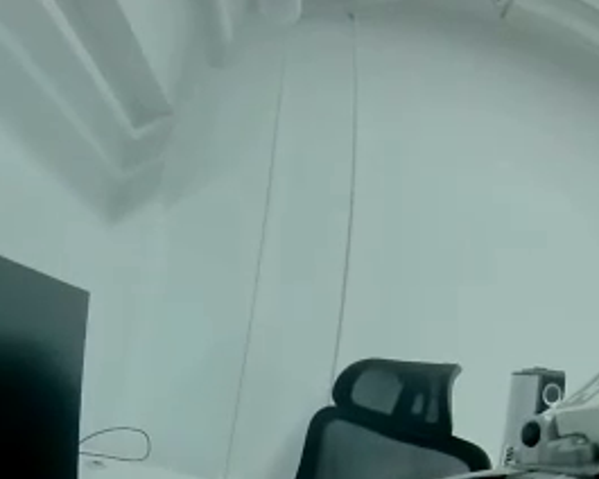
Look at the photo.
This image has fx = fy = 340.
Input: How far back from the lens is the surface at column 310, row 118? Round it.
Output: roughly 148 cm
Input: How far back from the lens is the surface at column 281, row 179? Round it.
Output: roughly 135 cm
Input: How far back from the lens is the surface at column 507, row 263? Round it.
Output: roughly 131 cm
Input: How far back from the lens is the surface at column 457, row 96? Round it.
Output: roughly 161 cm
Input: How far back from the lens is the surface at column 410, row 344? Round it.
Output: roughly 116 cm
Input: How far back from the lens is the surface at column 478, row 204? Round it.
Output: roughly 139 cm
